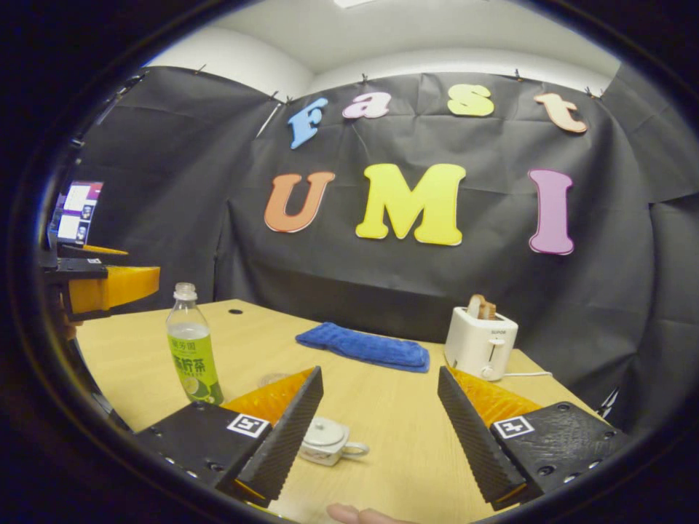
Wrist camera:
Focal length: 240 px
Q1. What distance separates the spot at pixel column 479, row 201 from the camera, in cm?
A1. 59.0 centimeters

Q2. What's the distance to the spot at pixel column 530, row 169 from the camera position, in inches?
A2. 20.5 inches

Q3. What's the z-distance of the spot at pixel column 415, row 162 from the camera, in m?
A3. 0.704 meters

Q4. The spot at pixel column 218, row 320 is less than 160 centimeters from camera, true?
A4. Yes

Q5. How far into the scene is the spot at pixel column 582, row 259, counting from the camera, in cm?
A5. 40.3 centimeters

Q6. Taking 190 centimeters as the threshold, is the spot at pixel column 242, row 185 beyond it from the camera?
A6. No

